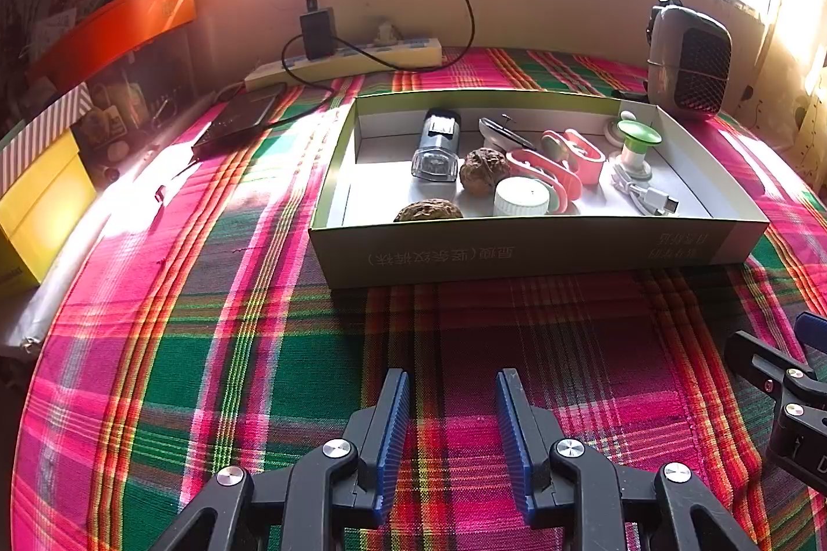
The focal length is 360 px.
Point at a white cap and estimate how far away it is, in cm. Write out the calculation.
Pixel: (520, 197)
Edge pixels: (494, 196), (549, 196)
Span in the image = 549 - 494 = 55 px
True span ≈ 2.7 cm
Distance from the camera = focal length · true span / span in the image = 360 · 2.7 / 55 = 17.7 cm
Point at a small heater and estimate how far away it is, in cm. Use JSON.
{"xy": [688, 45], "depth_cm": 24.0}
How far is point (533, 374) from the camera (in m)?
0.132
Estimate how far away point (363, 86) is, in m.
0.335
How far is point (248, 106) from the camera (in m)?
0.299
